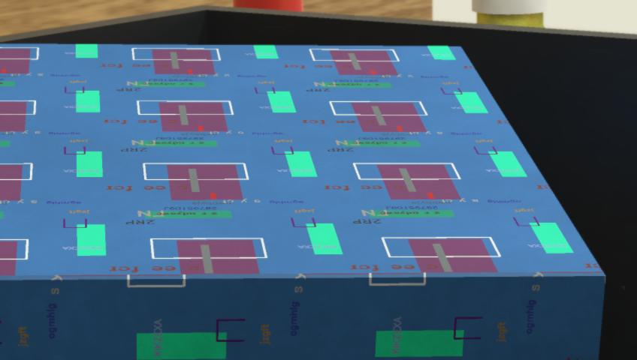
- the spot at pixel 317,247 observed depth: 0.516 metres.
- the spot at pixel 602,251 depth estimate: 0.732 metres.
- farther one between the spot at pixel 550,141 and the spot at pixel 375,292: The spot at pixel 550,141.
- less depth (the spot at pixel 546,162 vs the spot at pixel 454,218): The spot at pixel 454,218.
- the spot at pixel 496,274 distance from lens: 0.504 metres.
